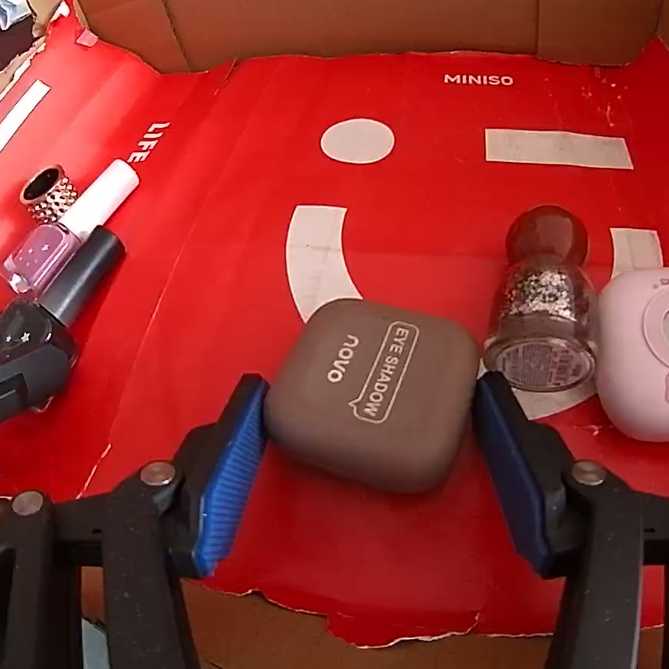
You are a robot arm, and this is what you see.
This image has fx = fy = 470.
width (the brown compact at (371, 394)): 5 centimeters
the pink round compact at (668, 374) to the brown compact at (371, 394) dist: 8 centimeters
